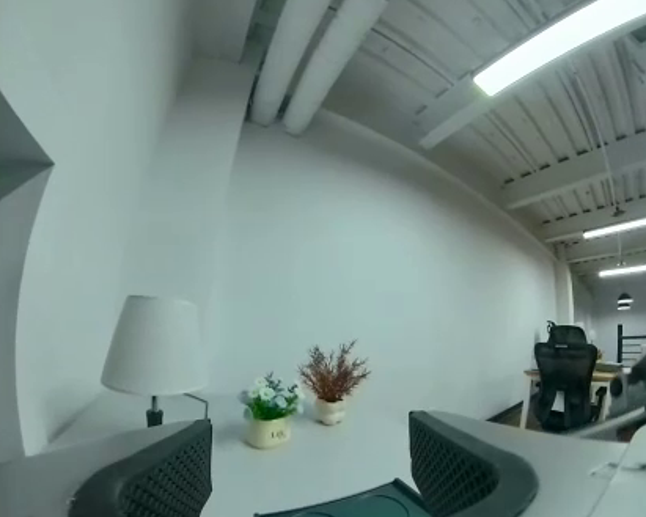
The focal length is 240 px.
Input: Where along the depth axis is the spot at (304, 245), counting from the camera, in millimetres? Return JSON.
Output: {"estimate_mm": 1392}
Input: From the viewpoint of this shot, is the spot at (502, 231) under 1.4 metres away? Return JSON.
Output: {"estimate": false}
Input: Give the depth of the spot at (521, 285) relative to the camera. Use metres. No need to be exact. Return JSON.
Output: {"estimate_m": 2.57}
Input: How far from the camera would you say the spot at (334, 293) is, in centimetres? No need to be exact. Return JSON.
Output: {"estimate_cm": 142}
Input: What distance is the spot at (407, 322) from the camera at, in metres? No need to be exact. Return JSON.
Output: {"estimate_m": 1.62}
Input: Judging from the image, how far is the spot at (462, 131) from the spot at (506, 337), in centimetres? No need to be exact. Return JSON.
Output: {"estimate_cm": 223}
